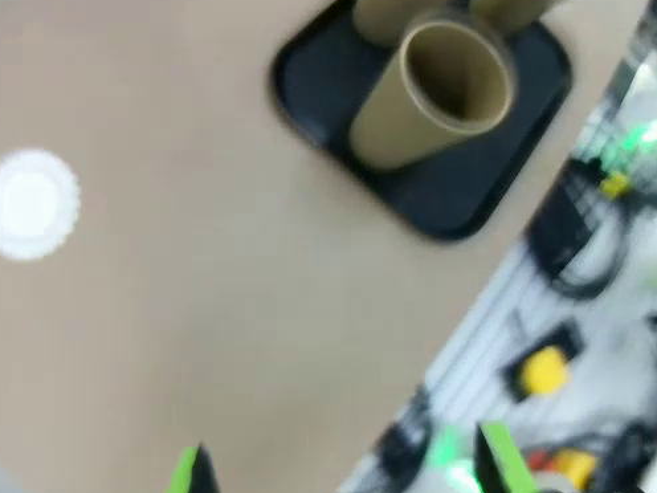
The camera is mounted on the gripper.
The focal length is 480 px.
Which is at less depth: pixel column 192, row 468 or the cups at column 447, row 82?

Pixel column 192, row 468.

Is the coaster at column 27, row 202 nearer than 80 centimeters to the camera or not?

Yes.

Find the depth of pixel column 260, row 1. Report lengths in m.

0.442 meters.

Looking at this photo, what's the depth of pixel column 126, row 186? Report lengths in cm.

39.9 centimeters.

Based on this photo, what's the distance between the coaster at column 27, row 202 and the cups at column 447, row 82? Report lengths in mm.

381 millimeters.

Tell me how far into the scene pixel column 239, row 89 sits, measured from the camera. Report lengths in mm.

430 millimeters.

